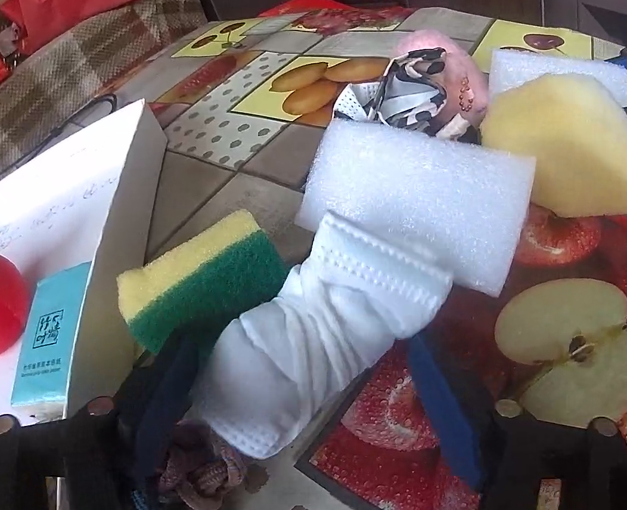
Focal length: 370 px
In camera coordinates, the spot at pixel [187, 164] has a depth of 24.1 centimetres.
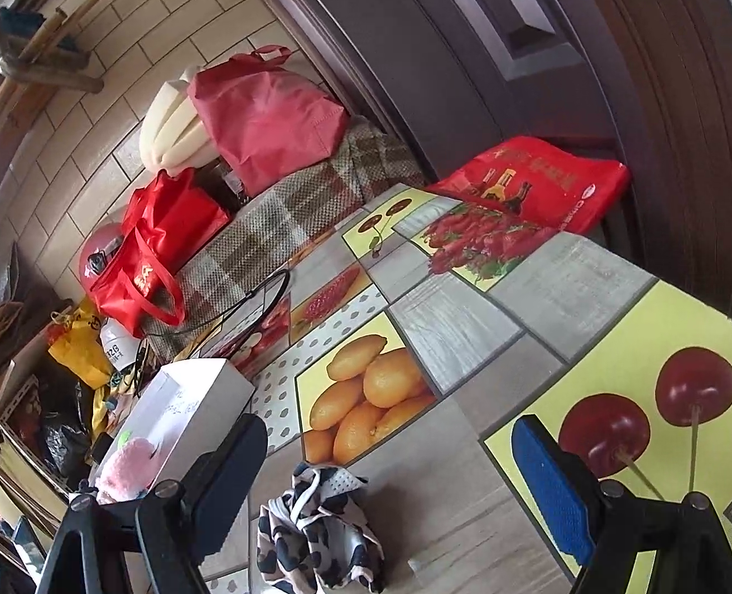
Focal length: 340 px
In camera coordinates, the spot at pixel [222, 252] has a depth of 68.1 centimetres.
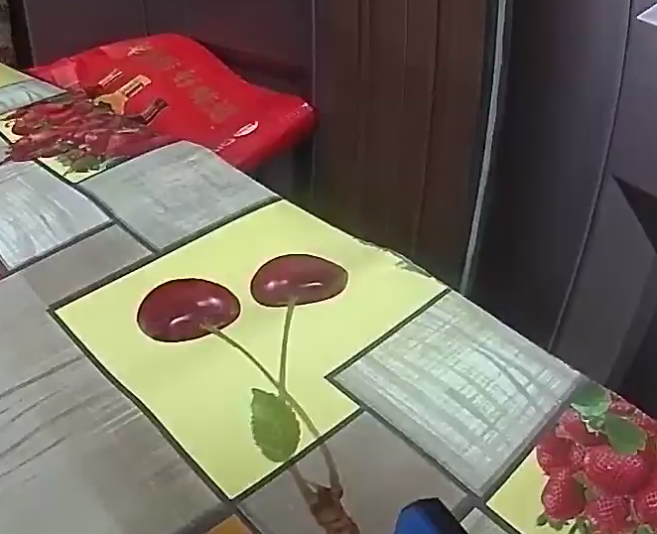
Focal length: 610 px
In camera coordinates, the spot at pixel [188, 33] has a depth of 74.7 centimetres.
